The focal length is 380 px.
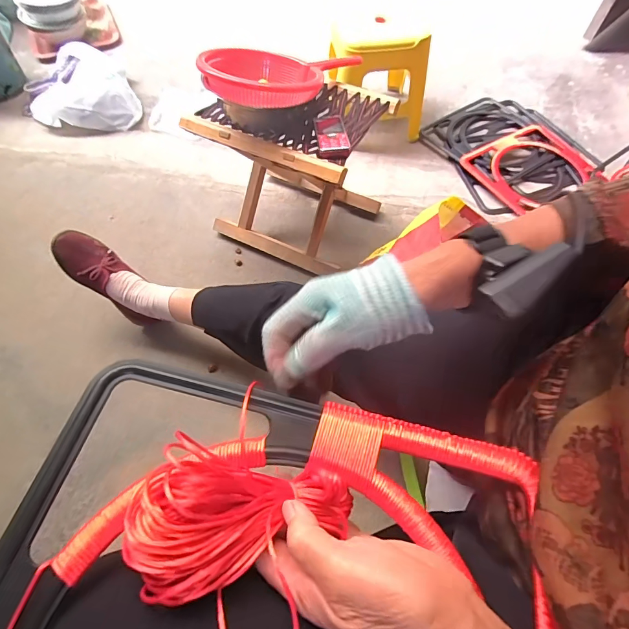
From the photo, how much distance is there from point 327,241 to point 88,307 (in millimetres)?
579

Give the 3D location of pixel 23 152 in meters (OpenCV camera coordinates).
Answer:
(-0.852, -0.475, 1.099)

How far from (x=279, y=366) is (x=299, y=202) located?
82.3cm

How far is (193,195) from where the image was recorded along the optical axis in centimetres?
102.8

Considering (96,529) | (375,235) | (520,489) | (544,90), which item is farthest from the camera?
(544,90)

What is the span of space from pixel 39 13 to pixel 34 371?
1.372 meters

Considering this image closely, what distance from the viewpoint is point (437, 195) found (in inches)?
41.70

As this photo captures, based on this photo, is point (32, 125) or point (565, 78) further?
point (565, 78)

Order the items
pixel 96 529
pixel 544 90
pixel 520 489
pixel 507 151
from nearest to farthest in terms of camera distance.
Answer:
1. pixel 96 529
2. pixel 520 489
3. pixel 507 151
4. pixel 544 90

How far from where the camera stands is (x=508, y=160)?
1.142 m

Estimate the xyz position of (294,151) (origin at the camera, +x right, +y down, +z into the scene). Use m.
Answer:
(-0.035, -0.288, 0.661)

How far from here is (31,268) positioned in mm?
891

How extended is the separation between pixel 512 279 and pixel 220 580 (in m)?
0.259

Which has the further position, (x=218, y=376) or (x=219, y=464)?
(x=218, y=376)

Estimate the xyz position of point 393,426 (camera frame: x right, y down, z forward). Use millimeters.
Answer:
(57, 81, 272)

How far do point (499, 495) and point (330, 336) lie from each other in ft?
0.560

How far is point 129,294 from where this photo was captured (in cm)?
73.0

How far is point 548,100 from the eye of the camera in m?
1.260

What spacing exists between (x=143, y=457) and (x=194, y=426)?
0.333 feet

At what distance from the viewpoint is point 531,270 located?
0.257 m

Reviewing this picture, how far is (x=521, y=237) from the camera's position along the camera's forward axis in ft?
0.929

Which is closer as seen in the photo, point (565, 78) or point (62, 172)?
point (62, 172)

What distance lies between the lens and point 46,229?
3.188 ft
